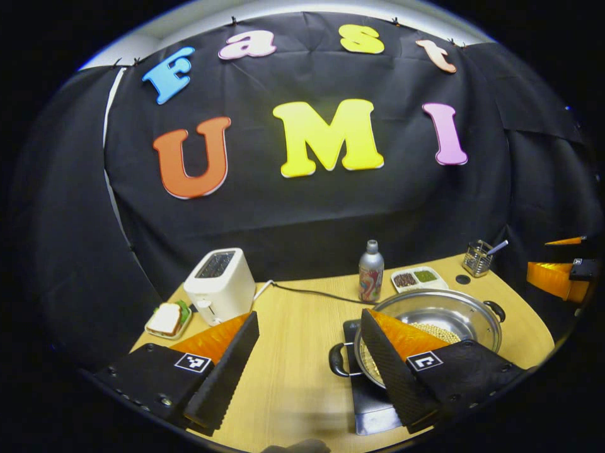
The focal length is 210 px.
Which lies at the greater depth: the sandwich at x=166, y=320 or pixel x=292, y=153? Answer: pixel x=292, y=153
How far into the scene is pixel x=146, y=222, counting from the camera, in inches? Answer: 24.6 inches
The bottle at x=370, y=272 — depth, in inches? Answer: 16.8 inches
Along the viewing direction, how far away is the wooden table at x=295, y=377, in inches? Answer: 11.0 inches
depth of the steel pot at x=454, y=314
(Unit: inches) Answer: 10.6 inches
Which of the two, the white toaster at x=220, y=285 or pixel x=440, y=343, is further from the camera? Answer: the white toaster at x=220, y=285
